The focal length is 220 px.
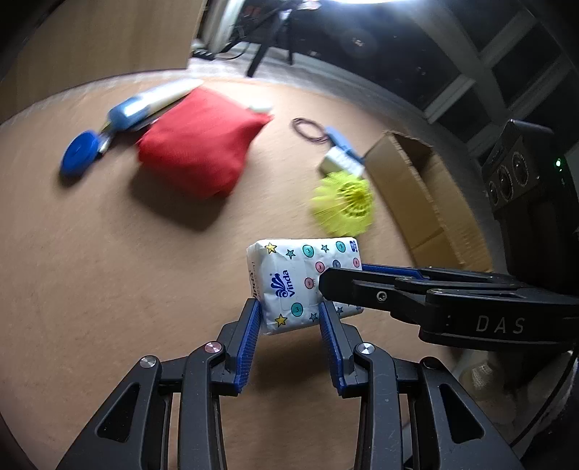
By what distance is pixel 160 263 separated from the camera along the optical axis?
0.475 feet

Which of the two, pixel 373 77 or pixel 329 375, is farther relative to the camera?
pixel 373 77

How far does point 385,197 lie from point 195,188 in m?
0.236

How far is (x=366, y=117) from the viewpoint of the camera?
401 millimetres

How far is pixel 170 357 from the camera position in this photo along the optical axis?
12.1 cm

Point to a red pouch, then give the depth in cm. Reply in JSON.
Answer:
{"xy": [203, 145], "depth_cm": 15.1}

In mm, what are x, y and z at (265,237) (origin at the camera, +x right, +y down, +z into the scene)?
(-22, -7, 188)

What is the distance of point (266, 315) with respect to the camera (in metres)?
0.115

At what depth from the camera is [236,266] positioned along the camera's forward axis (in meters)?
0.168

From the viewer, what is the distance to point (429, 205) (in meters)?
0.218

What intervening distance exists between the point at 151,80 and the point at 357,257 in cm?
37.9

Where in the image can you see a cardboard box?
(426,188)

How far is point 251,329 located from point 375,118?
0.516 m

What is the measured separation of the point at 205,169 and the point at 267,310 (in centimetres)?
11.0

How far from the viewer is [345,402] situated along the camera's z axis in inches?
5.99

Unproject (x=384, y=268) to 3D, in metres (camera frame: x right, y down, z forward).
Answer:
(0.060, 0.015, 0.133)

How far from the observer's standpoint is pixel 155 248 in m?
0.147

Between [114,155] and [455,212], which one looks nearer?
[114,155]
